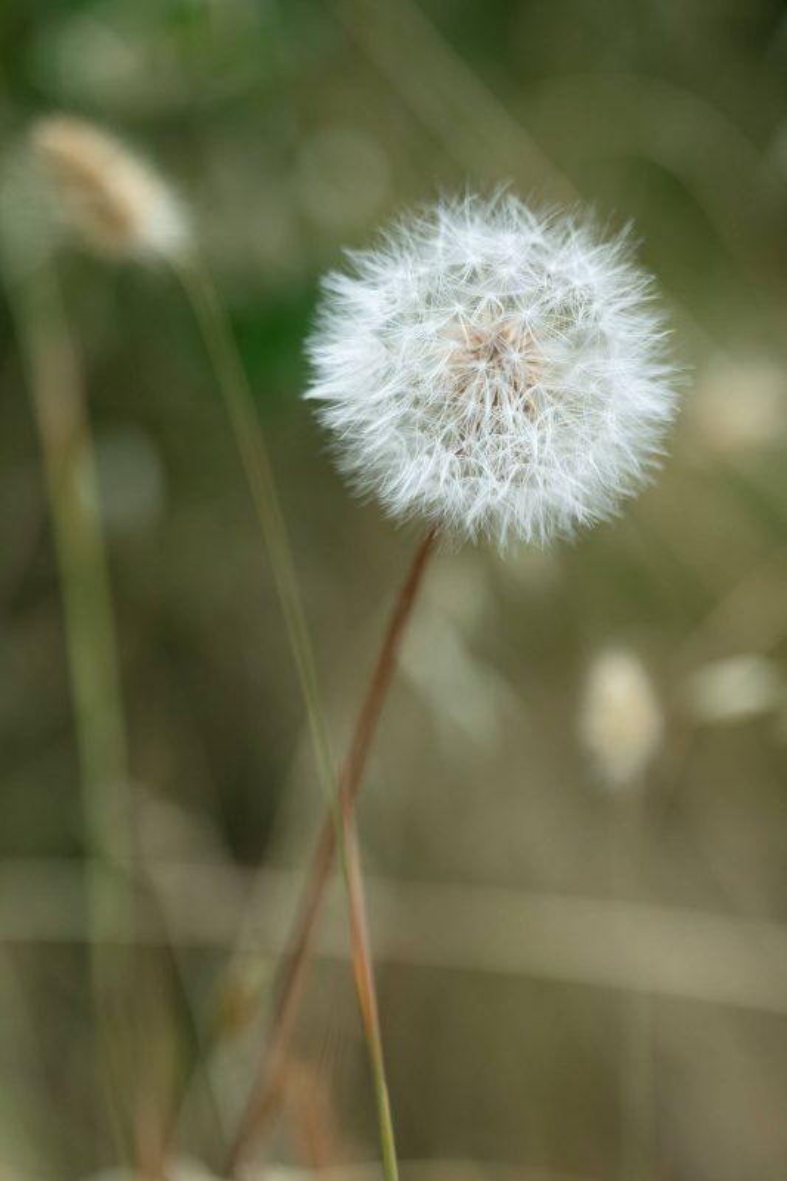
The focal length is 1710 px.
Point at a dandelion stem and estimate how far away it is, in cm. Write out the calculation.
Position in the image: (321, 877)
Endpoints: (232, 1174), (436, 527)
Apparent size = √((436 - 232)² + (1174 - 527)²) = 678 px
Actual size ≈ 8.5 cm
Depth = focal length · actual size / apparent size = 1710 · 8.5 / 678 = 21.4 cm
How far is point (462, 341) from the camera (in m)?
0.199
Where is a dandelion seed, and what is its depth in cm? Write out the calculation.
Position in the image: (493, 371)
Endpoints: (319, 315), (665, 427)
Apparent size = √((665 - 319)² + (427 - 315)²) = 364 px
Actual size ≈ 4.2 cm
Depth = focal length · actual size / apparent size = 1710 · 4.2 / 364 = 19.7 cm
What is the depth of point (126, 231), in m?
0.222
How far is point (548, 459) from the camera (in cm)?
19.3
